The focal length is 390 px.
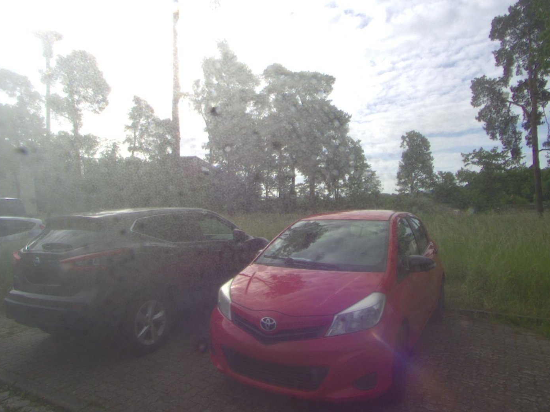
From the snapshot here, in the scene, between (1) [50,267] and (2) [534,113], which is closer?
(1) [50,267]

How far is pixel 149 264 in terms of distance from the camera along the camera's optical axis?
421 centimetres

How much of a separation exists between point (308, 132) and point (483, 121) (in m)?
19.7

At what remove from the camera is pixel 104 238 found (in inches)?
156

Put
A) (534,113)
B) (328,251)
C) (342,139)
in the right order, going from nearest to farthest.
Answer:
(328,251) < (534,113) < (342,139)

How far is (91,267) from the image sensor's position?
12.7ft

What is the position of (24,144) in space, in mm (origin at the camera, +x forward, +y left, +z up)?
(65694, 43667, 10328)

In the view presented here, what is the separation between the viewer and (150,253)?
4.26 metres

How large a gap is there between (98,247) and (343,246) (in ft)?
9.73

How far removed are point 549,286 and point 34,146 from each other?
76457mm

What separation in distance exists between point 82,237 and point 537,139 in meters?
43.0

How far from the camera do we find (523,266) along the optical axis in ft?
19.6

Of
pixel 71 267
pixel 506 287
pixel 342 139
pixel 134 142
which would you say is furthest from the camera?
pixel 134 142

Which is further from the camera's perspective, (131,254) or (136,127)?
(136,127)

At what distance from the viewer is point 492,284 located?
6057 mm

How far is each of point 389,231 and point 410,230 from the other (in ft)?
2.61

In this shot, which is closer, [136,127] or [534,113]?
[534,113]

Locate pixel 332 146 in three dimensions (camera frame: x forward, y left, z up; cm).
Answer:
(4946, -730, 723)

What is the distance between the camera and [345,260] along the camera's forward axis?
4903 millimetres

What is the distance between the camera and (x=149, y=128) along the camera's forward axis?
225ft

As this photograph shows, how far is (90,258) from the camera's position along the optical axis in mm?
3777

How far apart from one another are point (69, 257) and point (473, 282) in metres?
5.76

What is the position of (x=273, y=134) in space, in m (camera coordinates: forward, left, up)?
(53.64, 0.34, 9.50)
